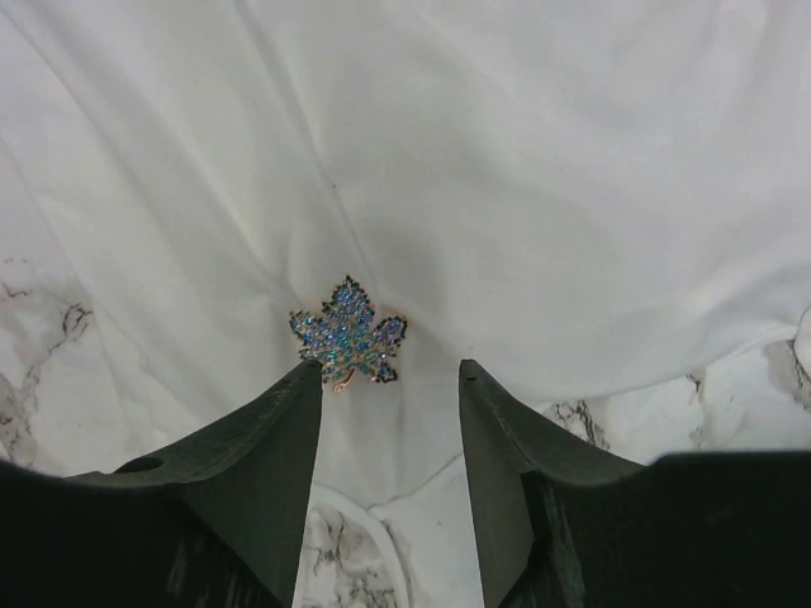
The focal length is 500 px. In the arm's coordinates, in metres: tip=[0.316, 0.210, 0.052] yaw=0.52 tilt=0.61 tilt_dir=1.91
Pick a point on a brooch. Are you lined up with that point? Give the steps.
Brooch: pixel (338, 338)
Spot straight below the gripper: (381, 339)
Error right in the image ≈ -0.016 m
Error up in the image ≈ 0.001 m
Image right, in the arm's axes = (cos(yaw), sin(yaw)) = (cos(0.52), sin(0.52)) = (0.868, 0.497)
Image up, in the arm's axes = (-sin(yaw), cos(yaw)) = (-0.497, 0.868)
Move = error right × image right + error up × image up = -0.016 × (0.868, 0.497) + 0.001 × (-0.497, 0.868) = (-0.014, -0.007) m
Goal = tip + move = (0.316, 0.210) + (-0.014, -0.007) = (0.302, 0.203) m
Distance to move = √((-0.014)² + (-0.007)²) = 0.016 m
Lined up (within 0.02 m)? 0.016 < 0.02, so yes
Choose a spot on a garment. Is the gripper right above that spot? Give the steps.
Garment: pixel (567, 184)
Spot straight below the gripper: (381, 339)
Error right in the image ≈ 0.067 m
Error up in the image ≈ 0.053 m
Image right, in the arm's axes = (cos(yaw), sin(yaw)) = (cos(0.52), sin(0.52)) = (0.868, 0.497)
Image up, in the arm's axes = (-sin(yaw), cos(yaw)) = (-0.497, 0.868)
Move = error right × image right + error up × image up = 0.067 × (0.868, 0.497) + 0.053 × (-0.497, 0.868) = (0.032, 0.079) m
Goal = tip + move = (0.316, 0.210) + (0.032, 0.079) = (0.348, 0.289) m
Distance to move = √(0.032² + 0.079²) = 0.085 m
Lined up (within 0.02 m)? 0.085 ≥ 0.02, so no
